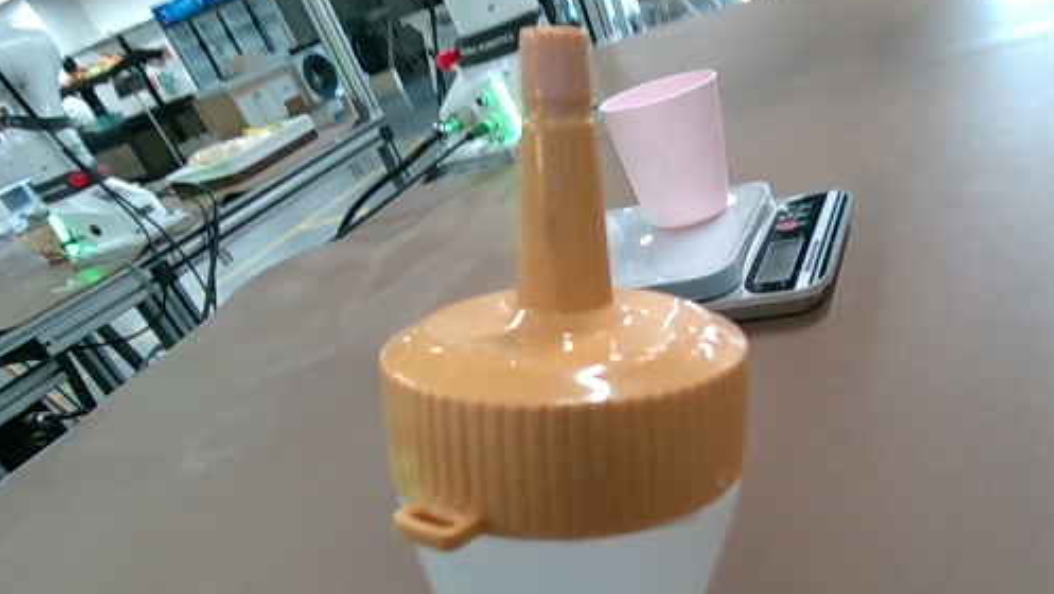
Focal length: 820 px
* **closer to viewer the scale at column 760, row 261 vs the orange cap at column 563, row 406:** orange cap
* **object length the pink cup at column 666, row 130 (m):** 0.100
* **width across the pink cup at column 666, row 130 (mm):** 63
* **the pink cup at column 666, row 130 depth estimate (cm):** 49.2
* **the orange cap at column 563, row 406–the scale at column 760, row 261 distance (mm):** 421
